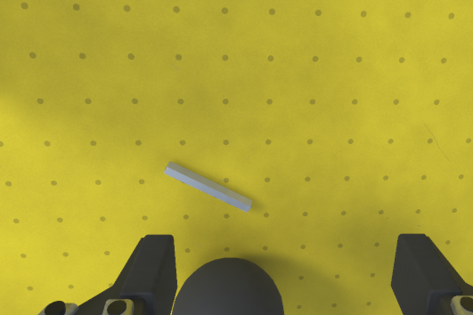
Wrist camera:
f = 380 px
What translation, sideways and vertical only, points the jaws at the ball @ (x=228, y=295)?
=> Jog 1 in to the left and 2 in down.
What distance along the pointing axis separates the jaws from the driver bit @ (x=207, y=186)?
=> Approximately 3 in.
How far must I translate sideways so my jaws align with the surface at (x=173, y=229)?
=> My estimate is 2 in to the left.
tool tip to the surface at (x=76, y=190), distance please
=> I'd put it at 5 in.
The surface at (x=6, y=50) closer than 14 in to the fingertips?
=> yes
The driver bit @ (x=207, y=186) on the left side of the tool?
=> yes
